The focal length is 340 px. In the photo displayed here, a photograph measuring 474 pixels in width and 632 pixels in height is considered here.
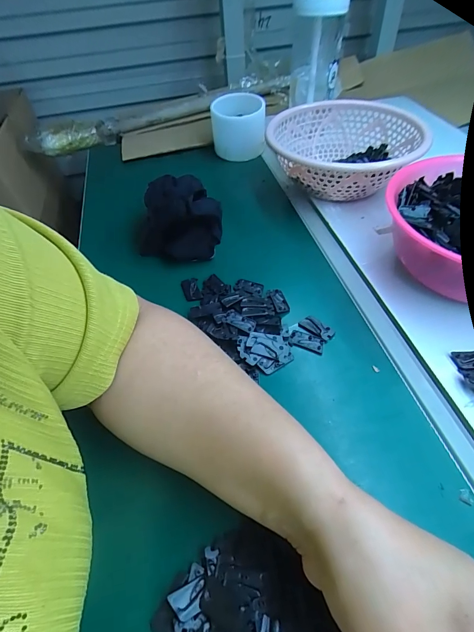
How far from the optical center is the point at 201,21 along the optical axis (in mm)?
699

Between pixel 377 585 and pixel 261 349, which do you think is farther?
pixel 261 349

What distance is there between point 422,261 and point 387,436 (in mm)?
164

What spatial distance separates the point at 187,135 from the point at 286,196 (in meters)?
0.308

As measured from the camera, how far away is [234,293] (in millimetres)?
378

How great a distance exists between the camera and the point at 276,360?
1.047 ft

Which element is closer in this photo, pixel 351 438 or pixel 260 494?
pixel 260 494

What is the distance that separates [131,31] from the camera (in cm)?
70.8

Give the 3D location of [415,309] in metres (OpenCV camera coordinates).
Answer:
(0.179, -0.007, 0.345)

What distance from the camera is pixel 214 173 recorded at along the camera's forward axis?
1.869 ft

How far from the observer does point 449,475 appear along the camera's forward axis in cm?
25.1

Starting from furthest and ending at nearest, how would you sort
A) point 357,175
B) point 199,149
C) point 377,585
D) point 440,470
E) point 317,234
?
1. point 199,149
2. point 317,234
3. point 357,175
4. point 440,470
5. point 377,585

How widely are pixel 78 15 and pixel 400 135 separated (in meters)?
0.619

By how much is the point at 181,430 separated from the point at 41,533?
8.4 centimetres

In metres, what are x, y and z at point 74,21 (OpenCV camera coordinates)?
(-0.302, -0.548, 0.642)

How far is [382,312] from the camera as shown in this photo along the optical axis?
0.352 metres

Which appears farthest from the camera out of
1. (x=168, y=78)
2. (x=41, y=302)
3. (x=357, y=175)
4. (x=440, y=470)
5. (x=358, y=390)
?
(x=168, y=78)

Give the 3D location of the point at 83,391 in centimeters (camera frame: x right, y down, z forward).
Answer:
(-10.2, 5.0, 22.9)

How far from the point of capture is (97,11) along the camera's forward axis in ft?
2.123

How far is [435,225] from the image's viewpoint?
32.2 cm

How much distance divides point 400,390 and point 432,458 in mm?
57

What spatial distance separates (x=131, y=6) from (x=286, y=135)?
469 mm

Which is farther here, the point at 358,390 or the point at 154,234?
the point at 154,234
